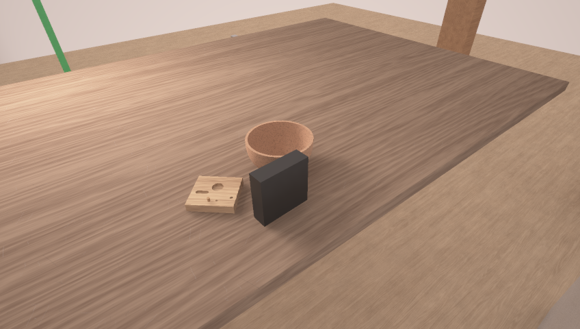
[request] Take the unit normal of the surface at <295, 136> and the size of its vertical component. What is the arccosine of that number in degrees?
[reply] 75
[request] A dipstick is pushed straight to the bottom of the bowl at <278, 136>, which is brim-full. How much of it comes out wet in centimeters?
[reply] 6.4
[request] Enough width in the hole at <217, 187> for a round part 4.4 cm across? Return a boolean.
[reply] false
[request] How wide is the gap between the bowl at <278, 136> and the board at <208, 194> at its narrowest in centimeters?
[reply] 3.3
